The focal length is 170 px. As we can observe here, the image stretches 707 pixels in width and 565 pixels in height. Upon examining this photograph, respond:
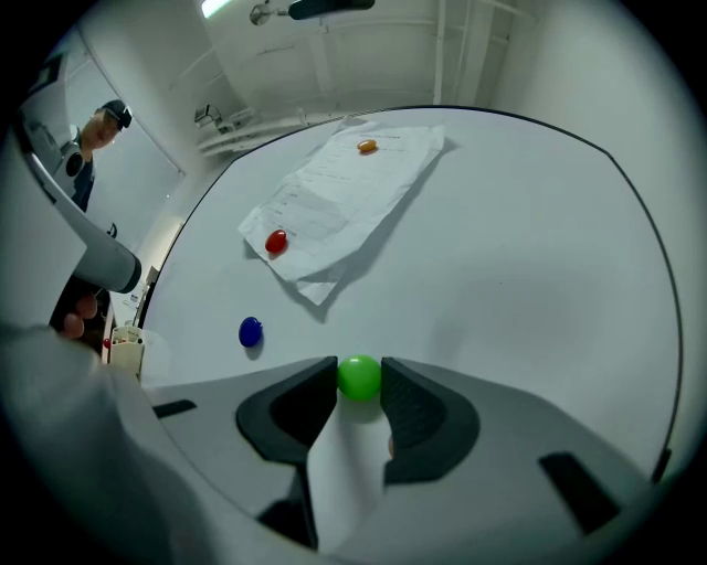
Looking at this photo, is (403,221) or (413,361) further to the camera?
(403,221)

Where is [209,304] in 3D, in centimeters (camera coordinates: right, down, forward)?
(-20.7, 3.3, 18.9)

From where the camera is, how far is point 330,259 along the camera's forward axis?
13.9cm

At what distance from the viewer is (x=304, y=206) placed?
0.19 meters

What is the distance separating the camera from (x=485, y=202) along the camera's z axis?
0.409ft

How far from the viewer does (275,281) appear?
16.2cm

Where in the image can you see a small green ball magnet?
[359,377]

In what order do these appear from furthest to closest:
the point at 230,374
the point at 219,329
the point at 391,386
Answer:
the point at 219,329 > the point at 230,374 > the point at 391,386

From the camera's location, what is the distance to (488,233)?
114 millimetres

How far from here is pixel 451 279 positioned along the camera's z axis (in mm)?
112

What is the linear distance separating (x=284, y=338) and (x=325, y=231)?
0.11m

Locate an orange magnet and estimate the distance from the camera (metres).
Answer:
[366,147], 0.203 metres

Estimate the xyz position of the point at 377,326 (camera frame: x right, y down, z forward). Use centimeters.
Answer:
(1.5, 3.3, 11.6)

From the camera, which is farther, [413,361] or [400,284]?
[400,284]

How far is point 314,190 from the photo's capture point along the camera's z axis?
20.2 centimetres

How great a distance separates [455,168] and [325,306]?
0.20 m

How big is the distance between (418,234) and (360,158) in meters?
0.16

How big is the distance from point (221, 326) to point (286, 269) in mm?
115

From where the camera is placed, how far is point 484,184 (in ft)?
0.43
